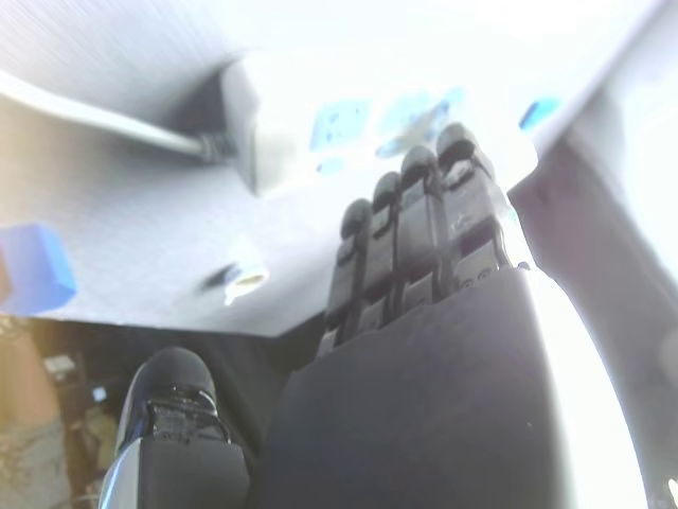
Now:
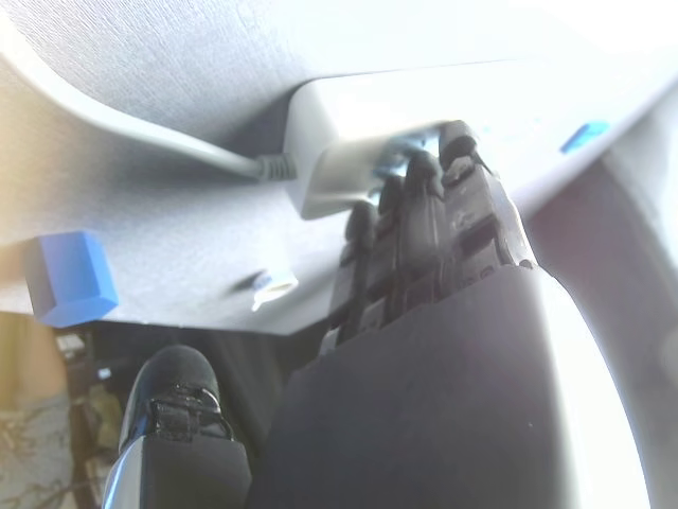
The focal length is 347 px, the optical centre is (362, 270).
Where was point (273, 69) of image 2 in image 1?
[196, 52]
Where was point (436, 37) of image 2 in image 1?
[353, 15]
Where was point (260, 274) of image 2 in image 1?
[230, 267]
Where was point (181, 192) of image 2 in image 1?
[130, 180]
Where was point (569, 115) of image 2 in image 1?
[516, 92]
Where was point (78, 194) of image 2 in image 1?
[28, 184]
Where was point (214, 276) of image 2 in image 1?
[182, 271]
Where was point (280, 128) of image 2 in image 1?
[216, 111]
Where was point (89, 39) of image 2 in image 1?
[13, 30]
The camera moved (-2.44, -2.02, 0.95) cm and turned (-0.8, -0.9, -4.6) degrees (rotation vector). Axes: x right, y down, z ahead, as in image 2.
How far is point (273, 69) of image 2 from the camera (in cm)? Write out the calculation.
Same point in image 1: (196, 52)
Lens distortion: small
With the camera's turn undone = (196, 52) rotated by (0.8, 0.9, 4.6) degrees = (219, 34)
Parallax in x = 219 − 273 = -54 px
Pixels from centre = 219 − 362 = -143 px
Depth = (focal length × move right − pixels from centre × move ahead) / parallax = (347 × (-2.44) − (-143) × 0.95) / (-54) = (-846.68 − (-135.85)) / (-54) = -710.83 / (-54) = 13.2 cm
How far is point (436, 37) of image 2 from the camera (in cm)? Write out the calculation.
Same point in image 1: (353, 15)
Lens distortion: small
With the camera's turn undone = (353, 15) rotated by (0.8, 0.9, 4.6) degrees = (379, 8)
Parallax in x = 379 − 436 = -57 px
Pixels from centre = 379 − 362 = 17 px
Depth = (focal length × move right − pixels from centre × move ahead) / parallax = (347 × (-2.44) − 17 × 0.95) / (-57) = (-846.68 − 16.15) / (-57) = -862.83 / (-57) = 15.1 cm
